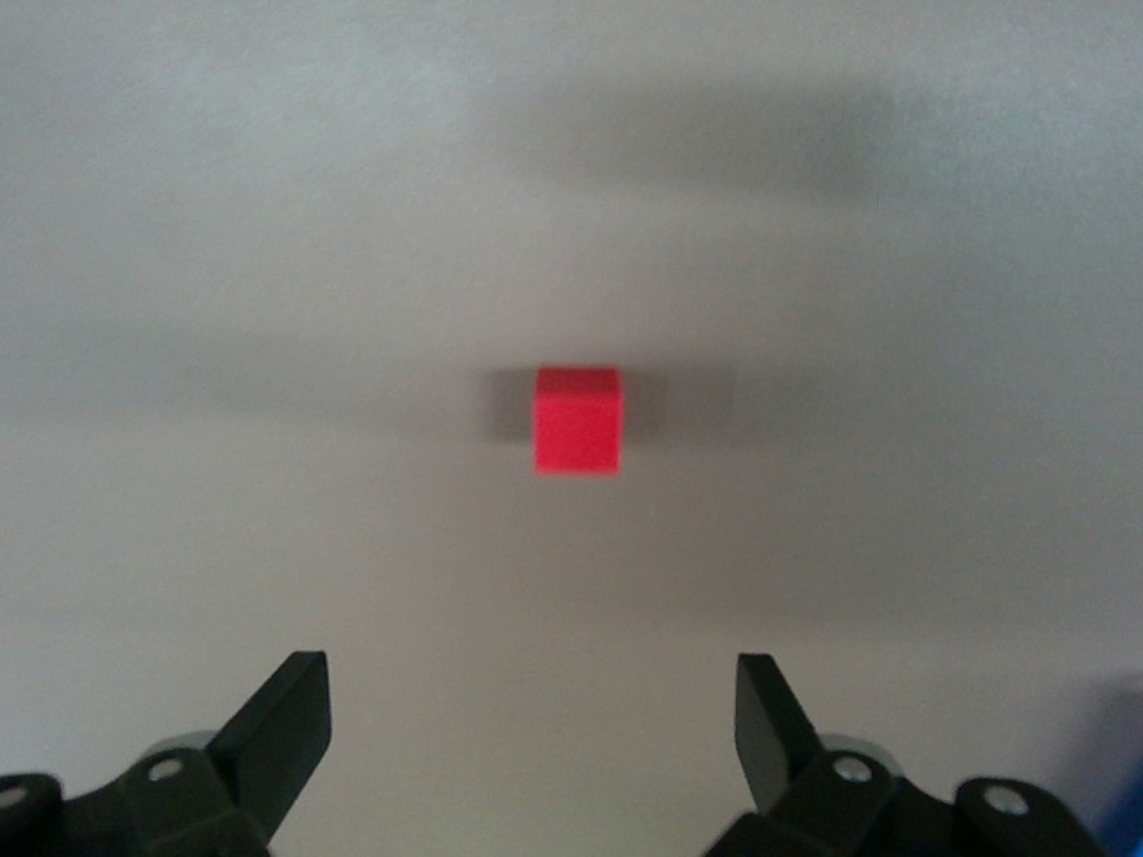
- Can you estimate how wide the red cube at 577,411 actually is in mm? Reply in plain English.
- It measures about 34 mm.
